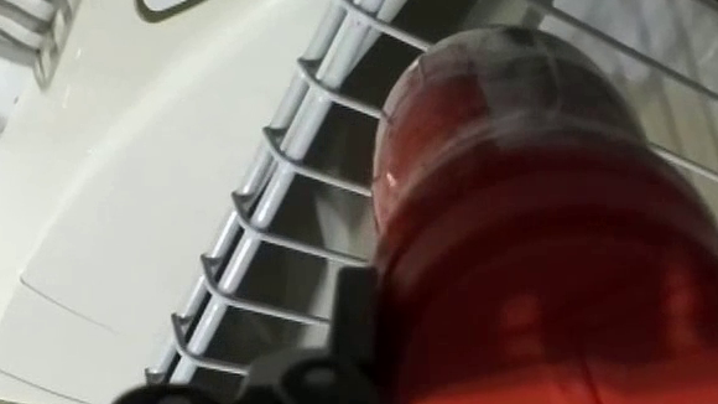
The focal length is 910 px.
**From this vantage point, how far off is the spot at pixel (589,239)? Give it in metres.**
The depth is 0.141 m.

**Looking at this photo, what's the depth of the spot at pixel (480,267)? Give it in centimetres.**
Roughly 14.2 cm.

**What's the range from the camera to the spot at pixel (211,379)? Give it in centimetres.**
The spot at pixel (211,379) sits about 31.2 cm away.

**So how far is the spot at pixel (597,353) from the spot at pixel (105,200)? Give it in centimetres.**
They're about 41.8 cm apart.

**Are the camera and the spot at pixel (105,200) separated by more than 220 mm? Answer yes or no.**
Yes

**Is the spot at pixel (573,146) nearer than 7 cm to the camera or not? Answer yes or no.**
No

